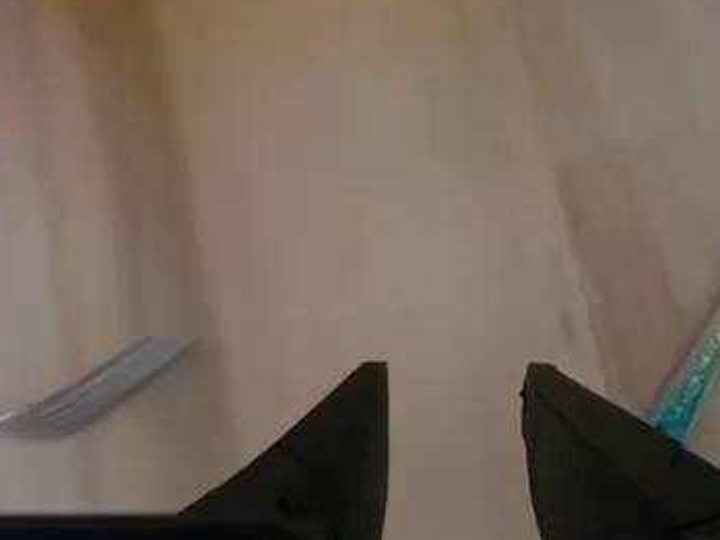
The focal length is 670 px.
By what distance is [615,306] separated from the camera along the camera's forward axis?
0.592 ft

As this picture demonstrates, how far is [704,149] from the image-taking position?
181mm

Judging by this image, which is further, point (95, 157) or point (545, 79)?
point (95, 157)

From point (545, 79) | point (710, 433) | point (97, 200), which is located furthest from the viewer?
point (97, 200)

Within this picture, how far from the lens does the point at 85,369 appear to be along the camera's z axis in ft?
0.72

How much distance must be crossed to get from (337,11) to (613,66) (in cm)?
8.9

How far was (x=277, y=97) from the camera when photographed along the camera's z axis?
0.716 ft

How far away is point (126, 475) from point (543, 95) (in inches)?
6.74

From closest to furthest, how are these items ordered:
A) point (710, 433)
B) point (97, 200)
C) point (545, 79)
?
point (710, 433) → point (545, 79) → point (97, 200)

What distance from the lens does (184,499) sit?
20.3 centimetres

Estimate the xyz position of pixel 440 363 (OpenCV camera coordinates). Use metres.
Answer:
(0.023, 0.027, 0.190)

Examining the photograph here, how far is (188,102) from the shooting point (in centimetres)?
22.7

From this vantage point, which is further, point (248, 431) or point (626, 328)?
point (248, 431)

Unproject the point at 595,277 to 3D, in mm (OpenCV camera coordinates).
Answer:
(66, 2, 183)

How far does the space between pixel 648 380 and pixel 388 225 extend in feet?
0.28

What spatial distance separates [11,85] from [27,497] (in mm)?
142

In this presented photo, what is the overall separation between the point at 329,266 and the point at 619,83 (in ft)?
0.33

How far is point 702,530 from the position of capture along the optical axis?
0.184 feet

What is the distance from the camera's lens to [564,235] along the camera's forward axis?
18.7cm

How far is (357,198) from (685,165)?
95 mm

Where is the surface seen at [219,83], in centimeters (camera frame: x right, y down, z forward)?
(-4.6, -6.1, 22.5)

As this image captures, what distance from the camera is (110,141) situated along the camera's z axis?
0.761ft

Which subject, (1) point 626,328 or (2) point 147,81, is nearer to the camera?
(1) point 626,328
